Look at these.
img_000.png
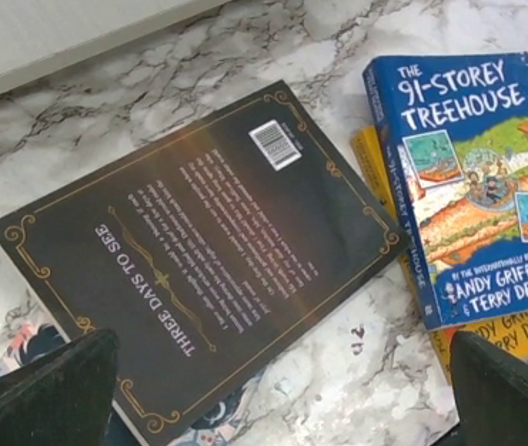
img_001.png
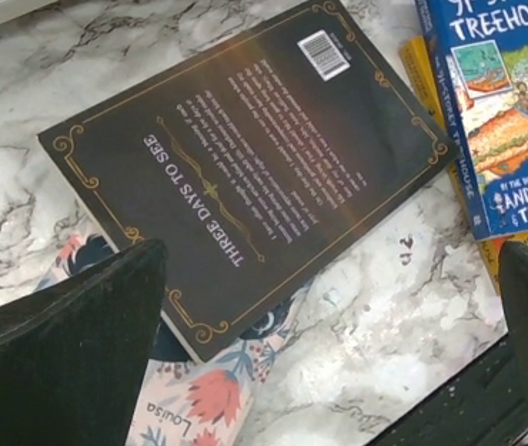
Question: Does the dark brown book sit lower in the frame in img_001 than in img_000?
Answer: No

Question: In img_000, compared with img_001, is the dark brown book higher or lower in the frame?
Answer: Lower

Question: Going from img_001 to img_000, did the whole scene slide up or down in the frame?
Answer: Down

